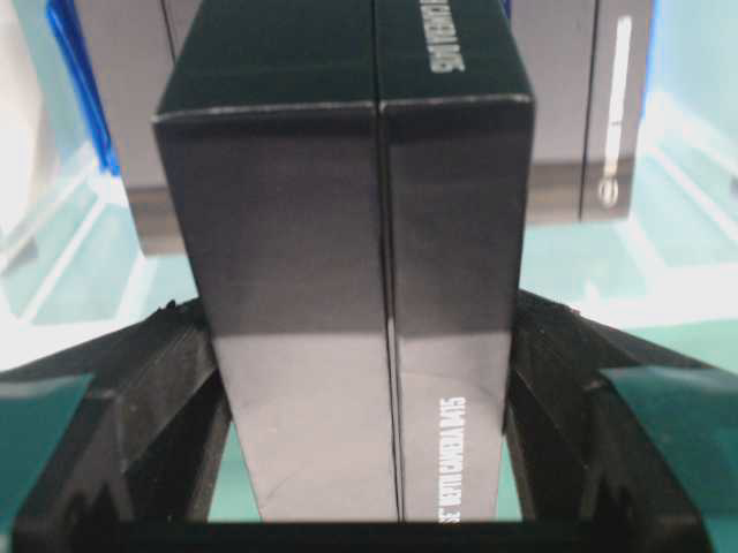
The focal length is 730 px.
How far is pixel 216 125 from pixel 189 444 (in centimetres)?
6.4

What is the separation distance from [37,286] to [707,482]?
0.910ft

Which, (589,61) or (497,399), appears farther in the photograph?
(589,61)

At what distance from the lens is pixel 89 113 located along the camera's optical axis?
1.153 feet

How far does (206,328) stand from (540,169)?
0.620ft

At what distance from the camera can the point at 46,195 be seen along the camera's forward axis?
31.2 centimetres

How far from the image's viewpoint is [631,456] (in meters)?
0.087

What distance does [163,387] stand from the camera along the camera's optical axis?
117 mm

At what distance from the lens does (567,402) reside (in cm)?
10.8

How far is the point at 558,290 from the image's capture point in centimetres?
28.5

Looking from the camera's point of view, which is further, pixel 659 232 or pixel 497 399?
pixel 659 232

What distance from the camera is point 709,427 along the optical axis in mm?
88

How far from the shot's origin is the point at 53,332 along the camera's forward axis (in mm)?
284

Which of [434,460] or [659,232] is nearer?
[434,460]

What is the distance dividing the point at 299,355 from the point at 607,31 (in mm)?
199

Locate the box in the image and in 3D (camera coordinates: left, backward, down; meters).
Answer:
(347,300), at (0.002, -0.117, 0.005)

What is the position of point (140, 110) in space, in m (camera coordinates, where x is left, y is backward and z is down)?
(0.082, -0.276, -0.061)

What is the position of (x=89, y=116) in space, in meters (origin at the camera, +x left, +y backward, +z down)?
(0.129, -0.352, -0.074)
